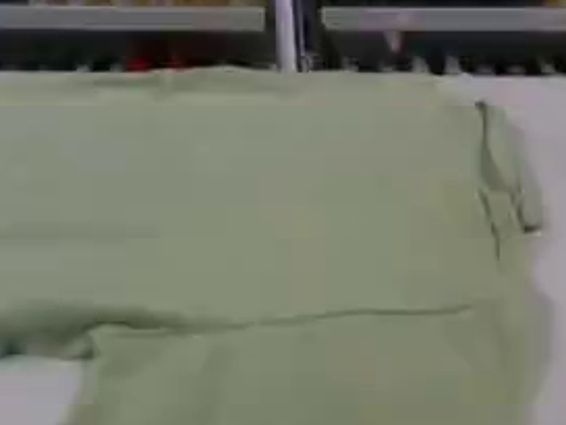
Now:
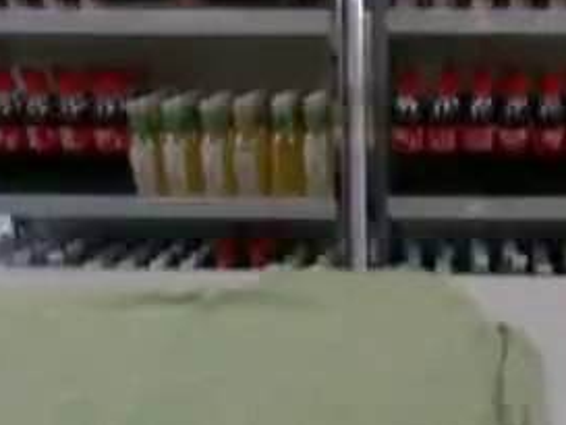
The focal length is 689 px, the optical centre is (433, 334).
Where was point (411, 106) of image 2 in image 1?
out of view
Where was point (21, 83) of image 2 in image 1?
out of view
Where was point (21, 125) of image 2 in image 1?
out of view
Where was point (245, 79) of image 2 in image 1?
out of view
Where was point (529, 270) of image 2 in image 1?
hidden
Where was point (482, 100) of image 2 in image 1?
out of view
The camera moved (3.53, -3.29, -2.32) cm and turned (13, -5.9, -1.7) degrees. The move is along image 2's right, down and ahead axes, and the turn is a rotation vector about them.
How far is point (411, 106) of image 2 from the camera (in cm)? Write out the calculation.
In image 1: out of view, so can't triangulate
Depth ≈ 138.7 cm
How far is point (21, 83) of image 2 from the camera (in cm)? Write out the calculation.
In image 1: out of view, so can't triangulate
Depth ≈ 143.9 cm
